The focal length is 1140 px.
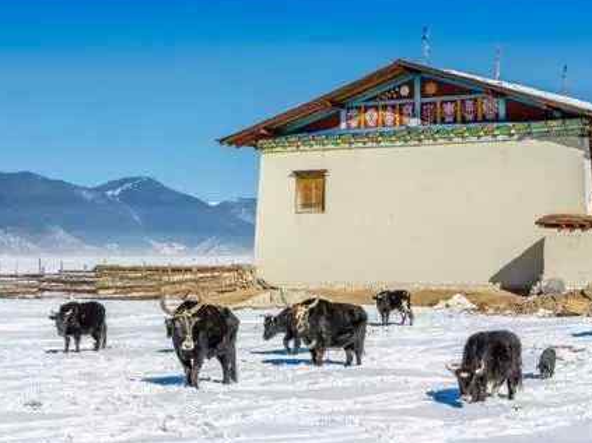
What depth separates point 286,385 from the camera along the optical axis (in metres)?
15.8

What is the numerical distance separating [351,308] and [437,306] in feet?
49.4

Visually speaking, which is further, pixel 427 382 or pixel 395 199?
pixel 395 199

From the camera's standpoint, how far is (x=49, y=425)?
1255cm

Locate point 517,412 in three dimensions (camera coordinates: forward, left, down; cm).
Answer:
(1316, -251, 218)

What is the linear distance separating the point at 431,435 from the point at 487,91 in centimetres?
2416

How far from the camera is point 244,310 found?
32922 mm

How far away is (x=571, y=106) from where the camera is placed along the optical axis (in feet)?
108

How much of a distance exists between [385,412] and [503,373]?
161 centimetres

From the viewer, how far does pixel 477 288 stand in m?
34.8

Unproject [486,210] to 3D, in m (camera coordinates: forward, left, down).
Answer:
(35.03, -5.78, -0.34)

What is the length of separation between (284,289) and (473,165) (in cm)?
716

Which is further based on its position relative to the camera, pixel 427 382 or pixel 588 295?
pixel 588 295

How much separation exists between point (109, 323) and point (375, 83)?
41.7 ft

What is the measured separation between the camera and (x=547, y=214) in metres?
33.9

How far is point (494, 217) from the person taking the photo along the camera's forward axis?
3489 cm

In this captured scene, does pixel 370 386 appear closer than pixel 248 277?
Yes

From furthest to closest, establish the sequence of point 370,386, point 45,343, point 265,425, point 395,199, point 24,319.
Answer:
point 395,199 → point 24,319 → point 45,343 → point 370,386 → point 265,425

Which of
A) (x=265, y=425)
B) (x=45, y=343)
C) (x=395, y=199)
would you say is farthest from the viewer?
(x=395, y=199)

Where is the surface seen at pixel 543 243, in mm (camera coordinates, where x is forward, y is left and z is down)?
(33643, -7200, 648)

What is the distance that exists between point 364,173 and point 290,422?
2465 cm

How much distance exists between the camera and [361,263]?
37013 millimetres

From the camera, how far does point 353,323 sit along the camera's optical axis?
59.6ft
